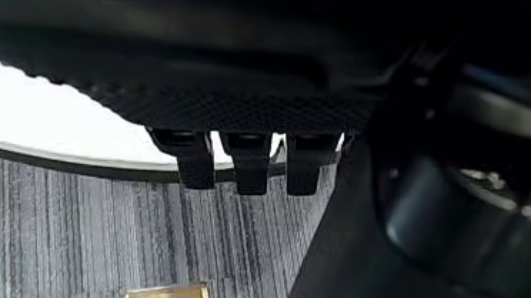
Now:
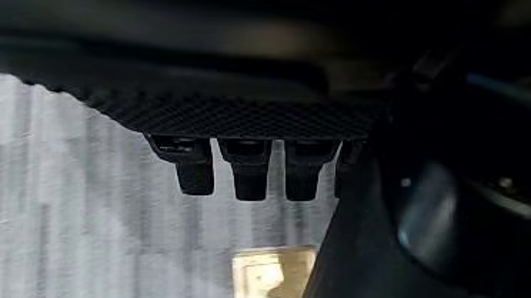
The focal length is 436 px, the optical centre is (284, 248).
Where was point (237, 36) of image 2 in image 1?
on the gripper
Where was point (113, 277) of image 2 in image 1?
out of view
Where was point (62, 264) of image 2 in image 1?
out of view
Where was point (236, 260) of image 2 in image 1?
out of view
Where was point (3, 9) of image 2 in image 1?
on the gripper
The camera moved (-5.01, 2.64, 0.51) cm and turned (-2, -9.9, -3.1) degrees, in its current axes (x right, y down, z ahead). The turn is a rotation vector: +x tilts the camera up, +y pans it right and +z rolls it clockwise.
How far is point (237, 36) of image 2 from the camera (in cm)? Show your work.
In image 1: it moves with the camera, so can't triangulate
Depth ≈ 5.0 cm
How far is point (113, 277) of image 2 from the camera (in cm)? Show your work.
In image 1: out of view, so can't triangulate
Depth ≈ 63.4 cm
